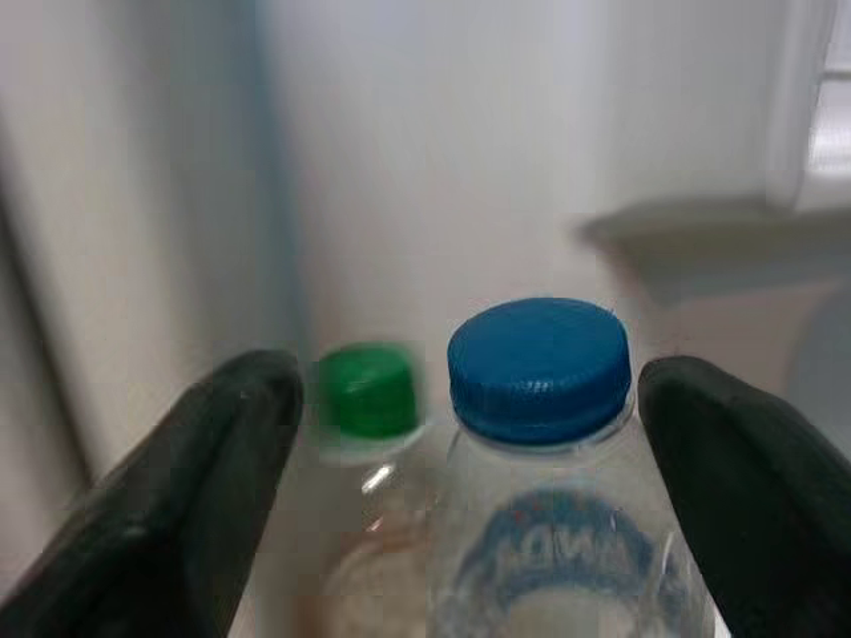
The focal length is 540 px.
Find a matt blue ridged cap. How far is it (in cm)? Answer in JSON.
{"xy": [539, 366], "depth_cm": 7.2}
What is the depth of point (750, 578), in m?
0.065
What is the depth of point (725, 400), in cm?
7.1
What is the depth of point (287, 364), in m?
0.112
